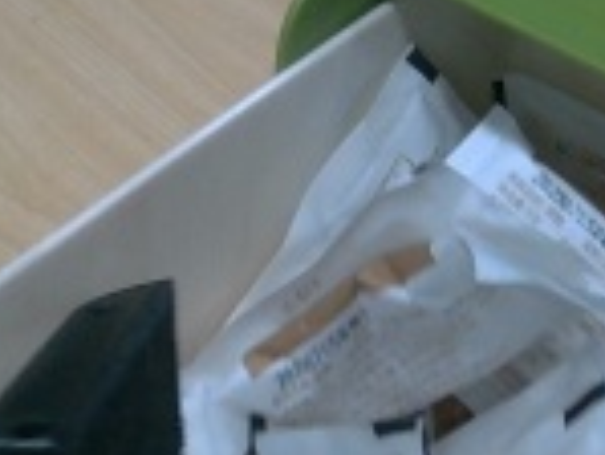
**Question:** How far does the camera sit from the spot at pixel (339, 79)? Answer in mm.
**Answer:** It's 155 millimeters away.

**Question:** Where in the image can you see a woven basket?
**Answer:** I can't find the woven basket in this picture.

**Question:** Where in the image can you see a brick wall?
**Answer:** The camera can't see the brick wall from here.

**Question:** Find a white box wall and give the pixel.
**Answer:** (152, 249)

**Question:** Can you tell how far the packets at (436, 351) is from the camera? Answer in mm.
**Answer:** Looks like 147 millimeters.

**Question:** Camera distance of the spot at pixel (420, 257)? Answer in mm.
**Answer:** It's roughly 142 millimeters from the lens.

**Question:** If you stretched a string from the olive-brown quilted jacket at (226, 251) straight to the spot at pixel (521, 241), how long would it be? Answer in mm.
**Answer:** The camera can't see the olive-brown quilted jacket from here.

